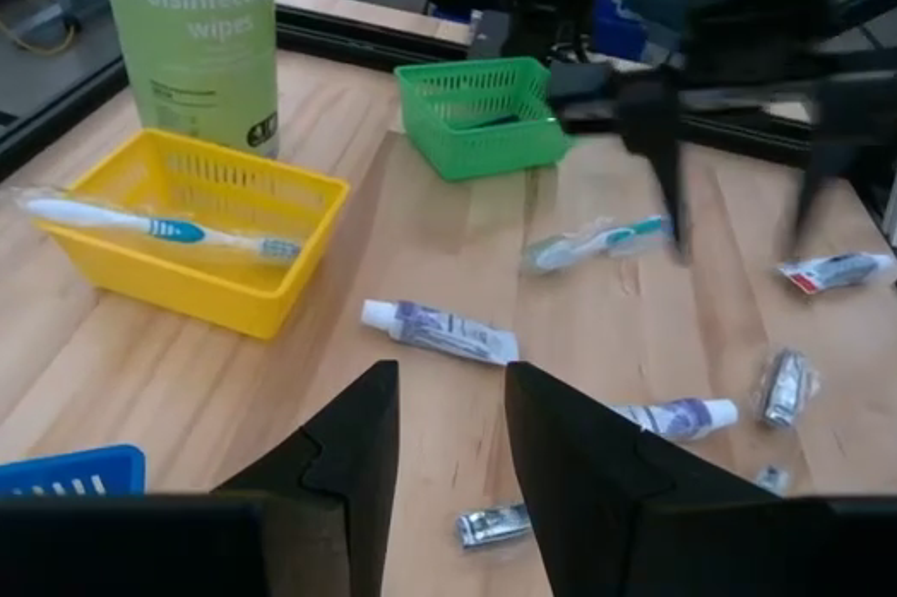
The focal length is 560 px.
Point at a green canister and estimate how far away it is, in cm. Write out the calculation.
Location: (197, 24)
Opposite edges: (127, 69), (274, 69)
Span in pixels = 274 − 127 = 147 px
Physical span ≈ 10.1 cm
Distance from the camera = focal length × physical span ÷ span in pixels = 560 × 10.1 ÷ 147 = 38.5 cm
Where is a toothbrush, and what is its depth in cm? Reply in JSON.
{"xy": [71, 212], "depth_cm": 30.4}
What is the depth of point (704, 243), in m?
0.466
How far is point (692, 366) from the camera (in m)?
0.368
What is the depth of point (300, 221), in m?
0.384
